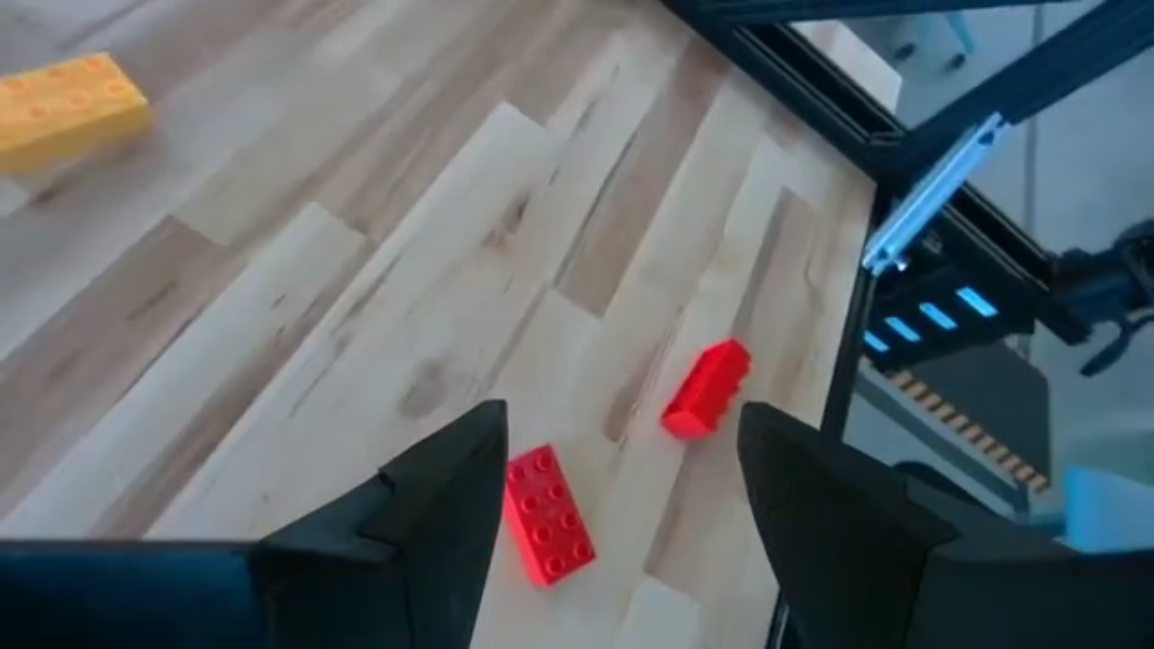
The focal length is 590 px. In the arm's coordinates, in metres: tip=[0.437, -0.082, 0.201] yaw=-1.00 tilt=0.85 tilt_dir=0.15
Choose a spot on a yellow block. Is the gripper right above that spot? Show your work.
Yellow block: at (74, 105)
Spot straight below the gripper: (421, 522)
Gap right in the image ≈ -0.177 m
Gap up in the image ≈ 0.170 m
Image right, in the arm's axes = (cos(yaw), sin(yaw)) = (cos(-1.00), sin(-1.00)) = (0.540, -0.841)
Image up, in the arm's axes = (-sin(yaw), cos(yaw)) = (0.841, 0.540)
Move = gap right · image right + gap up · image up = -0.177 · (0.540, -0.841) + 0.170 · (0.841, 0.540) = (0.047, 0.241) m
Target = tip + move = (0.437, -0.082) + (0.047, 0.241) = (0.484, 0.159) m
Distance to move = √(0.047² + 0.241²) = 0.246 m
Lined up (within 0.02 m)? 0.246 ≥ 0.02, so no
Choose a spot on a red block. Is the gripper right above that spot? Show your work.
Red block: at (543, 516)
Spot straight below the gripper: (421, 522)
Gap right in the image ≈ 0.057 m
Gap up in the image ≈ 0.004 m
Image right, in the arm's axes = (cos(yaw), sin(yaw)) = (cos(-1.00), sin(-1.00)) = (0.540, -0.841)
Image up, in the arm's axes = (-sin(yaw), cos(yaw)) = (0.841, 0.540)
Move = gap right · image right + gap up · image up = 0.057 · (0.540, -0.841) + 0.004 · (0.841, 0.540) = (0.034, -0.046) m
Target = tip + move = (0.437, -0.082) + (0.034, -0.046) = (0.471, -0.128) m
Distance to move = √(0.034² + (-0.046)²) = 0.057 m
Lined up (within 0.02 m)? 0.057 ≥ 0.02, so no
